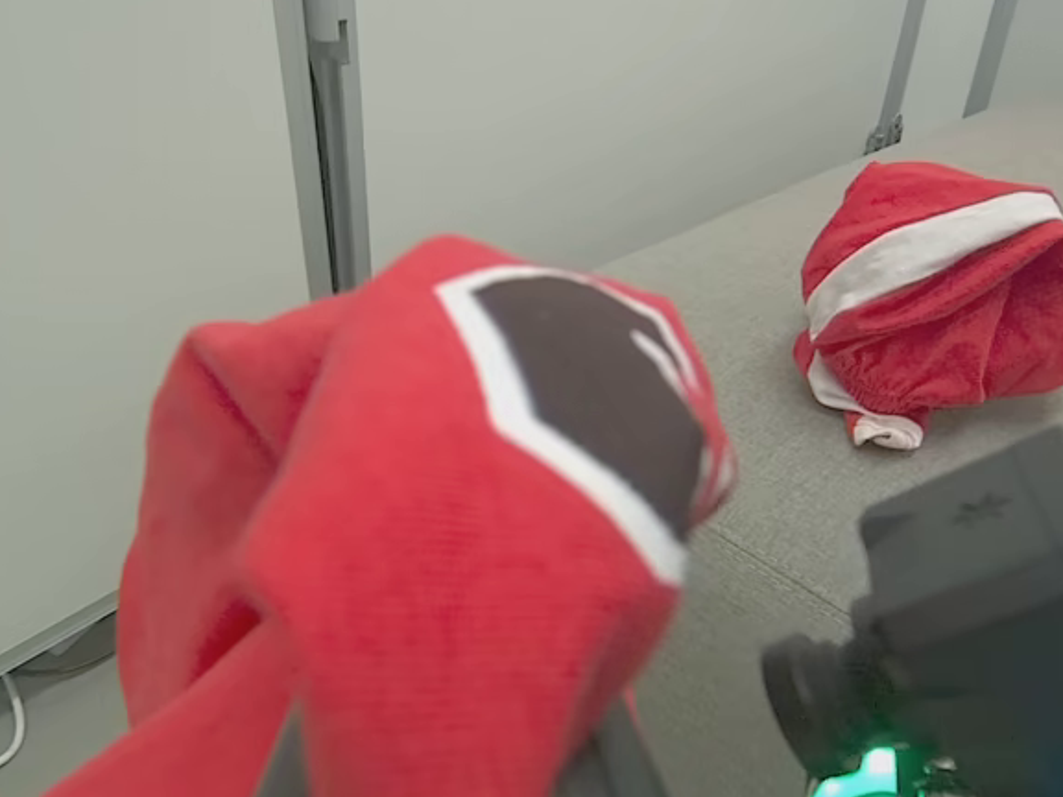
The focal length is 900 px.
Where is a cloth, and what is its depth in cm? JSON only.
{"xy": [953, 296], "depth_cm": 43.1}
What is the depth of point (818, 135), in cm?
135.8
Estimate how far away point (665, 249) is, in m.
0.72
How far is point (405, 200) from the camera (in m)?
0.85
